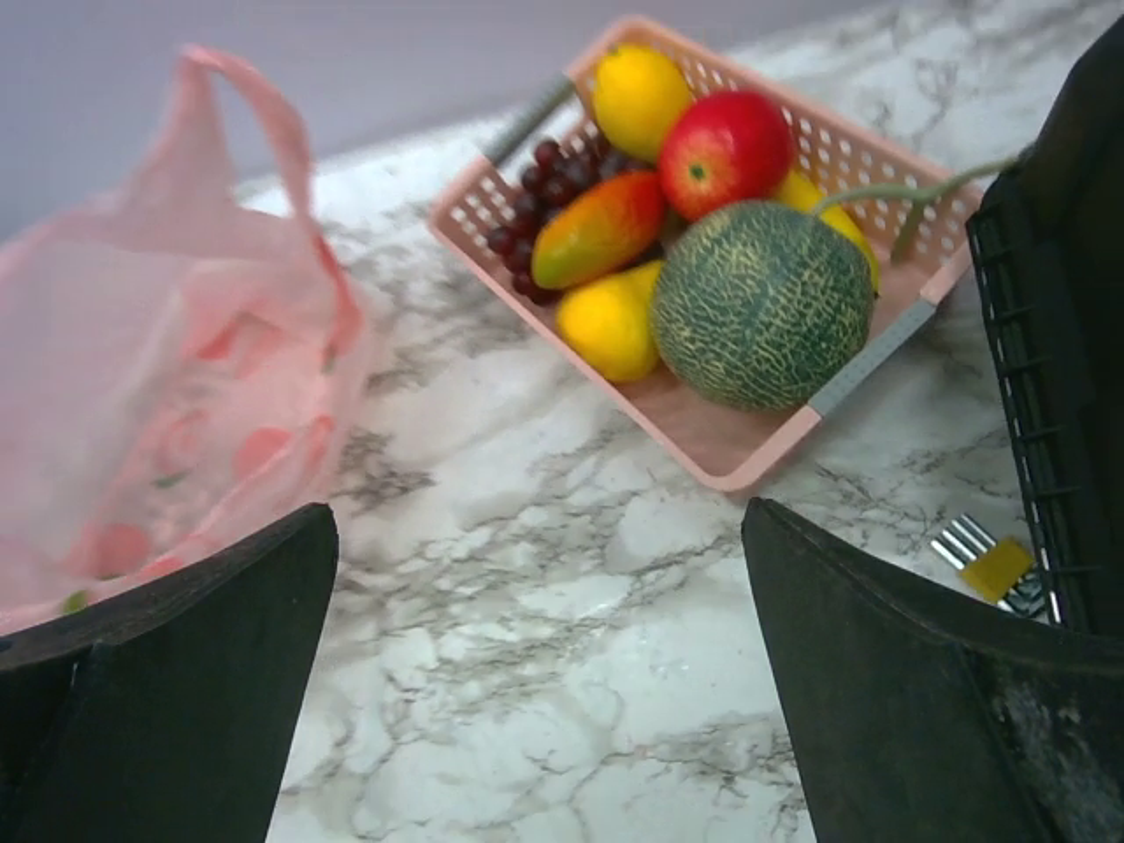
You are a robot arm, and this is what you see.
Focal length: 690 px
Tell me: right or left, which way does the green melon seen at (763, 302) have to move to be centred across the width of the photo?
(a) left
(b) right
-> (a)
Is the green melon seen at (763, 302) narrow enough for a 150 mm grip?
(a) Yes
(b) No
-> (a)
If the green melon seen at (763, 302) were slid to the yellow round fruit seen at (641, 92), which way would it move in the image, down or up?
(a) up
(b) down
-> (a)
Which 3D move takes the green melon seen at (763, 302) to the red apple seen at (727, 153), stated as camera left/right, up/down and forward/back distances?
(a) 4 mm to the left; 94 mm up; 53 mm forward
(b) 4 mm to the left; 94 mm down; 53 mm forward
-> (a)
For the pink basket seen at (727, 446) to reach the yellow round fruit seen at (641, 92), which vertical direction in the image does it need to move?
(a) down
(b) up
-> (b)
